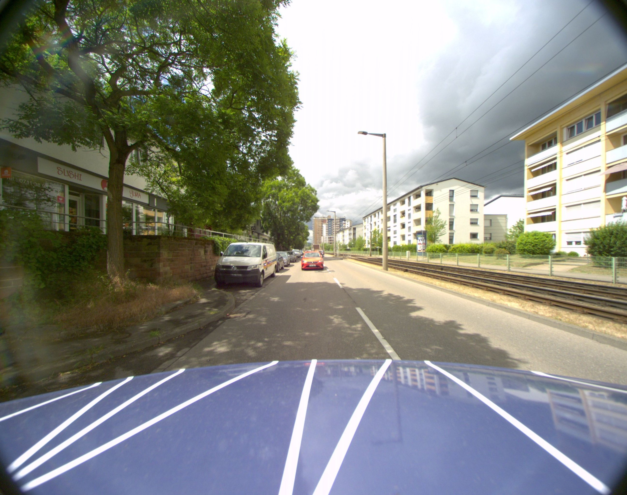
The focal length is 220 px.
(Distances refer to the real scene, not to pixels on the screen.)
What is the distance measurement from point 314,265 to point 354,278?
484cm

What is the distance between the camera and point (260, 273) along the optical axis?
29.9 ft

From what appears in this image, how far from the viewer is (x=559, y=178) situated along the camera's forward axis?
22132 mm

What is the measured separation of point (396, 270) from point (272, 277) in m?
10.2

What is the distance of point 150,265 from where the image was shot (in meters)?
6.94

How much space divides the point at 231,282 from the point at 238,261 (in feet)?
3.15

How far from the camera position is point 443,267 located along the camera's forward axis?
19.2m

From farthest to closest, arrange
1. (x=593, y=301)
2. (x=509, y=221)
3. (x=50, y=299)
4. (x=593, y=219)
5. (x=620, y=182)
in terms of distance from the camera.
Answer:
1. (x=509, y=221)
2. (x=593, y=219)
3. (x=620, y=182)
4. (x=593, y=301)
5. (x=50, y=299)

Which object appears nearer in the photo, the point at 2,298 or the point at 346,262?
the point at 2,298

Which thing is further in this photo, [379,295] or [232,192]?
[379,295]

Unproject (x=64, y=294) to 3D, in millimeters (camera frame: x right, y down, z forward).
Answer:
(-5385, 946, 4743)

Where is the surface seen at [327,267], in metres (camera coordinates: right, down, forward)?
(1.18, 1.59, 19.76)

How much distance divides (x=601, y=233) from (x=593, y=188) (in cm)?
1138

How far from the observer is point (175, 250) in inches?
307

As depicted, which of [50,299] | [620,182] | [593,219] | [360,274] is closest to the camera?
[50,299]

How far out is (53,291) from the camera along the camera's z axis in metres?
4.78

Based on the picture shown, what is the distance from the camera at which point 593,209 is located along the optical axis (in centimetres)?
1952

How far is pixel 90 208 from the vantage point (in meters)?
12.0

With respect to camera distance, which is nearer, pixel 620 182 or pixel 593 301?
pixel 593 301

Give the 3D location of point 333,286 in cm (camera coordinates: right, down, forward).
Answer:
(86, 164, 985)

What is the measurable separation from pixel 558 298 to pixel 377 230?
55156 millimetres

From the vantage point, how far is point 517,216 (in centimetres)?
4181

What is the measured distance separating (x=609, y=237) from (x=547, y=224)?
14.0 metres
